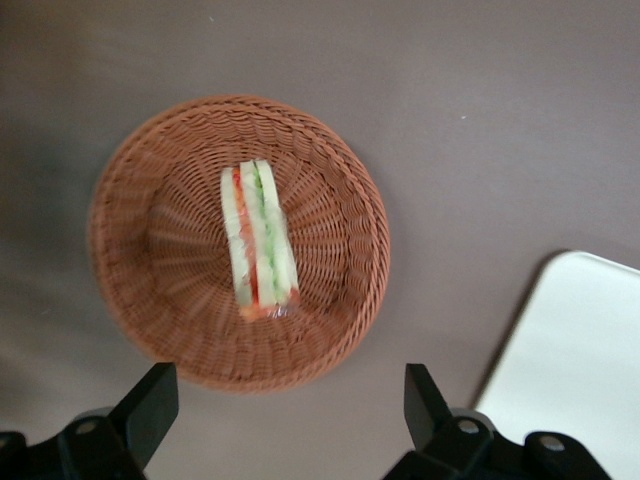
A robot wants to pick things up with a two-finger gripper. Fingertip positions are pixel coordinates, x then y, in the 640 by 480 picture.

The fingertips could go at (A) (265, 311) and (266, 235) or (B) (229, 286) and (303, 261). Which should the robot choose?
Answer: B

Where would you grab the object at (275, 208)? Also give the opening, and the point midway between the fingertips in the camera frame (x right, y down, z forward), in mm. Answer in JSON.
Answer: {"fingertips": [[217, 258], [308, 267]], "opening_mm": 78, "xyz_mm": [-51, 15, 332]}

